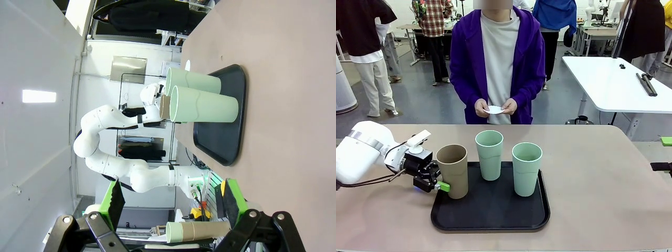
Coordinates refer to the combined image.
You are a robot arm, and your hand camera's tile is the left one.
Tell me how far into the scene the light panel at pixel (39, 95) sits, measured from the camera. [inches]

93 inches

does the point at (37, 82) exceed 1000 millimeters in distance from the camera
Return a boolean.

True

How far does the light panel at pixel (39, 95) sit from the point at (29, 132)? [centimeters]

59 centimeters

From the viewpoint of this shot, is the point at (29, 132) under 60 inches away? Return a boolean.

False

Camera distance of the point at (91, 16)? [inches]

147 inches

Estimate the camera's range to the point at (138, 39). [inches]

167 inches

